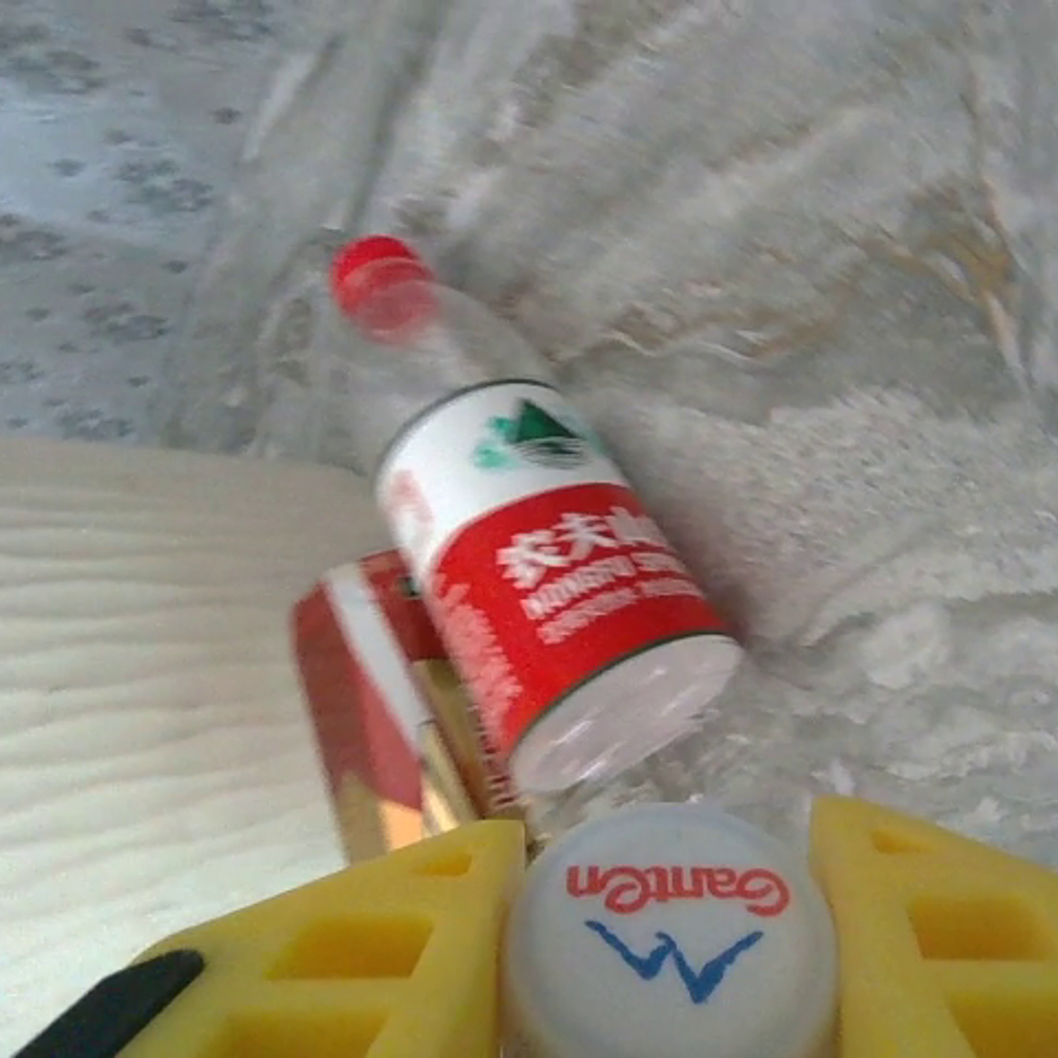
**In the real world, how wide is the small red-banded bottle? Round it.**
6 cm

